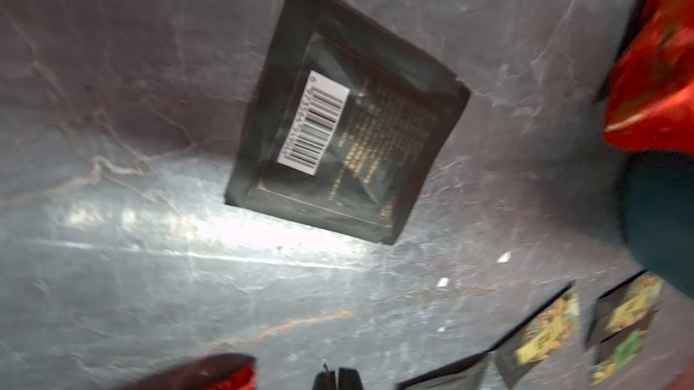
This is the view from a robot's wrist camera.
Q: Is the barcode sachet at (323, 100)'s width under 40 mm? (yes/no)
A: Yes.
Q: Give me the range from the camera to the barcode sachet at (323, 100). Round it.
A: 12 cm.
